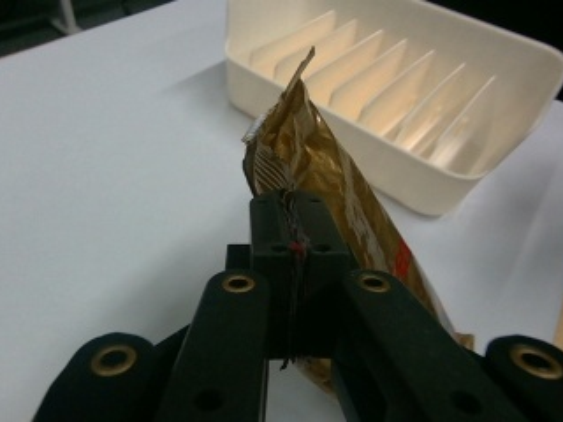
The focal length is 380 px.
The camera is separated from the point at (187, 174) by 28.5 centimeters.
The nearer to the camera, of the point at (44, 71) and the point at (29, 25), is the point at (44, 71).
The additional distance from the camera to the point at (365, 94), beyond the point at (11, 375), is 13.2 centimeters.
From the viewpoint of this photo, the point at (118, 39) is 40.4 centimeters away.
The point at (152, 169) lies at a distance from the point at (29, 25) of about 195.9 centimeters.
